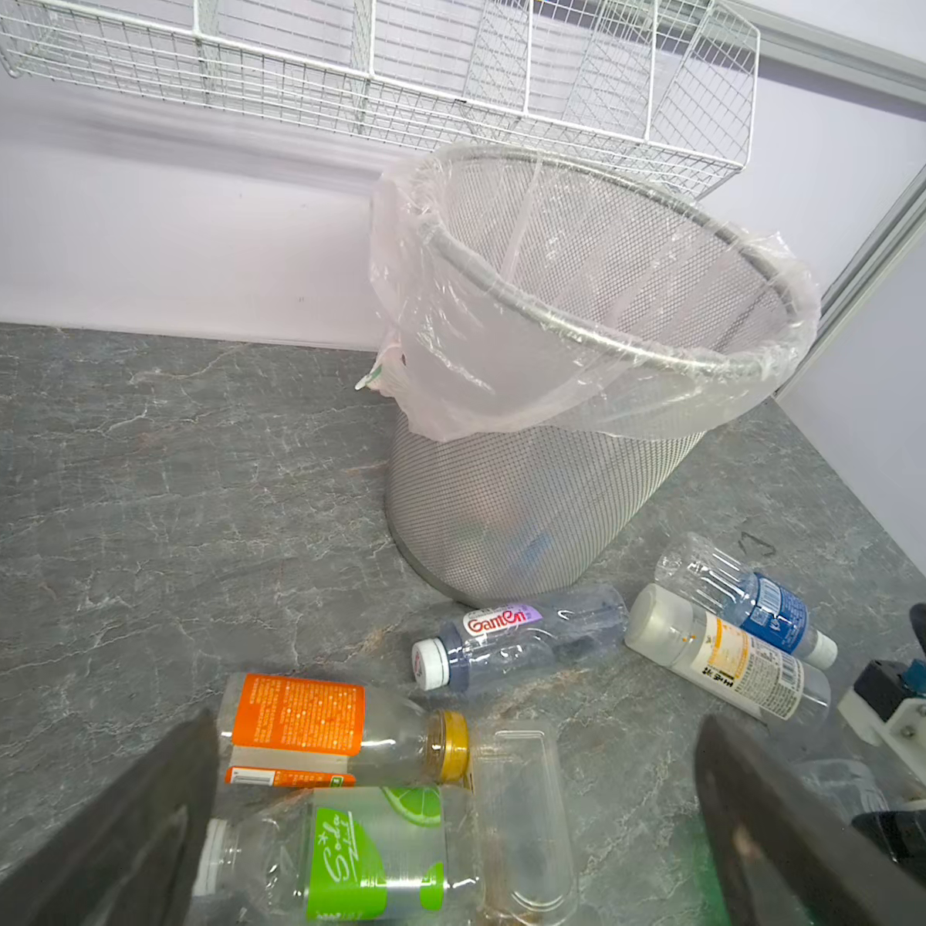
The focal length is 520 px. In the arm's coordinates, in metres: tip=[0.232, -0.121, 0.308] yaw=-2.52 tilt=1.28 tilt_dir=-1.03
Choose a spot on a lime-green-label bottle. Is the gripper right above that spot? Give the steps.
Lime-green-label bottle: at (358, 849)
Where the gripper would land: below the picture
Gap right in the picture ≈ 0.018 m
Gap up in the picture ≈ 0.034 m
Picture right, in the arm's axes = (cos(yaw), sin(yaw)) = (cos(-2.52), sin(-2.52)) = (-0.813, -0.582)
Picture up, in the arm's axes = (-sin(yaw), cos(yaw)) = (0.582, -0.813)
Move = gap right × picture right + gap up × picture up = 0.018 × (-0.813, -0.582) + 0.034 × (0.582, -0.813) = (0.005, -0.038) m
Goal = tip + move = (0.232, -0.121) + (0.005, -0.038) = (0.237, -0.159) m
Distance to move = √(0.005² + (-0.038)²) = 0.038 m
Lined up (within 0.02 m)? 0.038 ≥ 0.02, so no
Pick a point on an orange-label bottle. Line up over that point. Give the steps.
Orange-label bottle: at (326, 730)
Where the gripper would land: below the picture
Gap right in the picture ≈ -0.008 m
Gap up in the picture ≈ 0.089 m
Picture right, in the arm's axes = (cos(yaw), sin(yaw)) = (cos(-2.52), sin(-2.52)) = (-0.813, -0.582)
Picture up, in the arm's axes = (-sin(yaw), cos(yaw)) = (0.582, -0.813)
Move = gap right × picture right + gap up × picture up = -0.008 × (-0.813, -0.582) + 0.089 × (0.582, -0.813) = (0.058, -0.068) m
Goal = tip + move = (0.232, -0.121) + (0.058, -0.068) = (0.290, -0.189) m
Distance to move = √(0.058² + (-0.068)²) = 0.089 m
Lined up before the move (within 0.02 m)? 0.089 ≥ 0.02, so no
